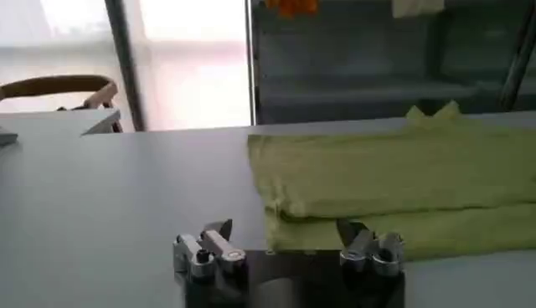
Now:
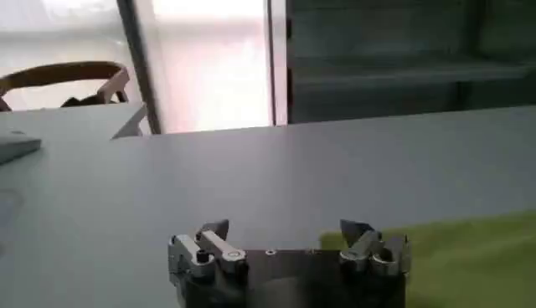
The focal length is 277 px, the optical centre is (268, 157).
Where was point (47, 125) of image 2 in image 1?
[28, 123]
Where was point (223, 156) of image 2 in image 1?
[170, 147]
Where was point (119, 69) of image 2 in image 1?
[107, 82]
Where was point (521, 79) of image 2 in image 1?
[473, 100]
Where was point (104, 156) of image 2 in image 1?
[71, 146]
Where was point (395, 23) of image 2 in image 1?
[364, 47]
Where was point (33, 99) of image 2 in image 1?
[25, 108]
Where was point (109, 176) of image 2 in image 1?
[71, 159]
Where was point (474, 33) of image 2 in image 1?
[435, 58]
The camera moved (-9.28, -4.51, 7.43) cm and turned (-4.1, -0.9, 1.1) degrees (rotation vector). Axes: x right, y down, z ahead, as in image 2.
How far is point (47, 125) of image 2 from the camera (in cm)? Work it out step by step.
Same point in image 1: (28, 123)
Lens distortion: small
Without the rotation = (28, 123) rotated by (4.1, 0.9, -1.1) degrees = (32, 108)
Shift in y = 108 - 125 = -17 px
Pixels from centre = 108 - 157 = -49 px
Depth = (focal length * move down - pixels from centre * move ahead) / shift = (277 * (-4.51) - (-49) * 7.43) / (-17) = (-1249.27 - (-364.07)) / (-17) = -885.2 / (-17) = 52.1 cm
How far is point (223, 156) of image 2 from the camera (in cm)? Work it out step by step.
Same point in image 1: (170, 147)
Lens distortion: small
Without the rotation = (170, 147) rotated by (4.1, 0.9, -1.1) degrees = (174, 129)
Shift in x = 174 - 223 = -49 px
Pixels from centre = 174 - 268 = -94 px
Depth = (focal length * move right - pixels from centre * move ahead) / shift = (277 * (-9.28) - (-94) * 7.43) / (-49) = (-2570.56 - (-698.42)) / (-49) = -1872.14 / (-49) = 38.2 cm
